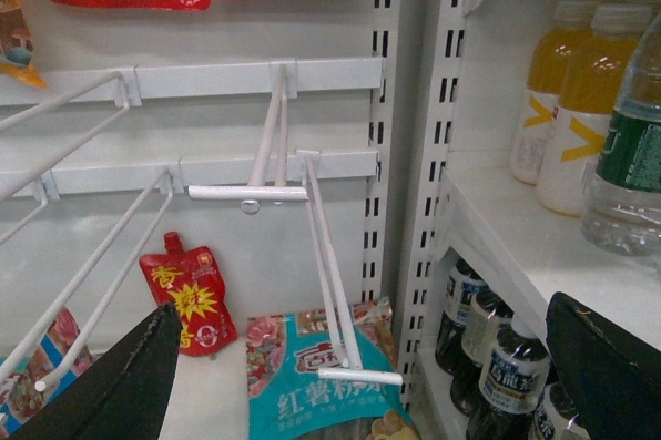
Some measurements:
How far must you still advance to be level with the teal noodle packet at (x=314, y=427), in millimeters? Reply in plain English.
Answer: In the pointing direction, the distance still to close between the jaws and the teal noodle packet at (x=314, y=427) is 214 millimeters.
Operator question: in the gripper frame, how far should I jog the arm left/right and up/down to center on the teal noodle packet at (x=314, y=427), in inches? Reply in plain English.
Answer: The in-plane displacement from the gripper axis to the teal noodle packet at (x=314, y=427) amounts to 0.6 inches left and 13.5 inches down.
